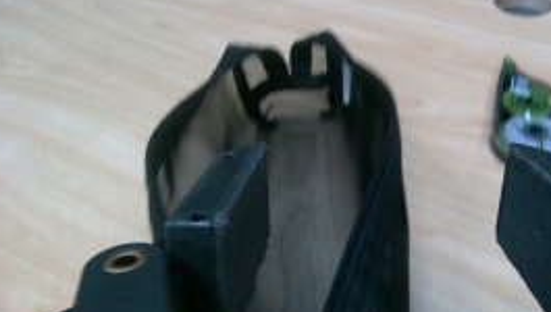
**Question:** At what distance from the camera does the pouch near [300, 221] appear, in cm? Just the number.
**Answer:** 23.8

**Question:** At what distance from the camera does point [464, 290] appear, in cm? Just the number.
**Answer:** 19.7

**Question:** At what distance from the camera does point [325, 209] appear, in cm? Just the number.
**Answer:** 24.2

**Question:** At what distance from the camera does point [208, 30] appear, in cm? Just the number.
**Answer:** 40.5

